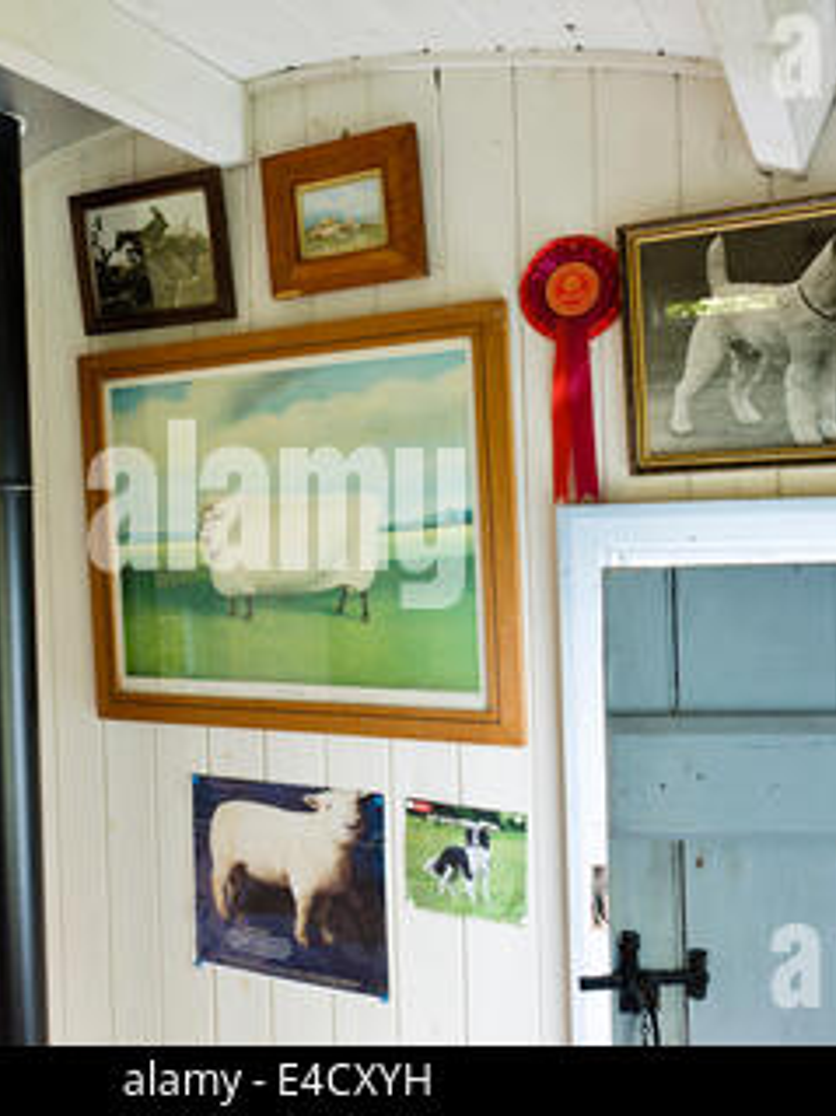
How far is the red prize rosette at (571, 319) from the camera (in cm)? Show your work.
Opposite edges: (569, 234), (569, 503)
Actual size ≈ 30.2 cm
Apparent size = 503 − 234 = 269 px
Focal length ≈ 1060 px
Distance from the camera = focal length × actual size ÷ apparent size = 1060 × 30.2 ÷ 269 = 119.0 cm
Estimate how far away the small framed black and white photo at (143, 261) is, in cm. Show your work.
Opposite edges: (74, 261), (230, 243)
Actual size ≈ 20.9 cm
Apparent size = √((230 − 74)² + (261 − 243)²) = 157 px
Distance from the camera = focal length × actual size ÷ apparent size = 1060 × 20.9 ÷ 157 = 141.1 cm
